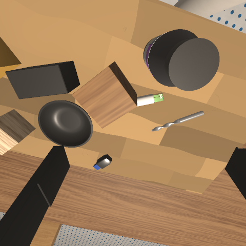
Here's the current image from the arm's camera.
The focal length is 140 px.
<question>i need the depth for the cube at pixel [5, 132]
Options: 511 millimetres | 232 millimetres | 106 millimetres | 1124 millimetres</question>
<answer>232 millimetres</answer>
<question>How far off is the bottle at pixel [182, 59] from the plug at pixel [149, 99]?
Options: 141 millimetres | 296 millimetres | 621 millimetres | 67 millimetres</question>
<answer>141 millimetres</answer>
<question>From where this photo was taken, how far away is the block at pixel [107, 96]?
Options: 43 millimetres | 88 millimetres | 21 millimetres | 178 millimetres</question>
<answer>178 millimetres</answer>
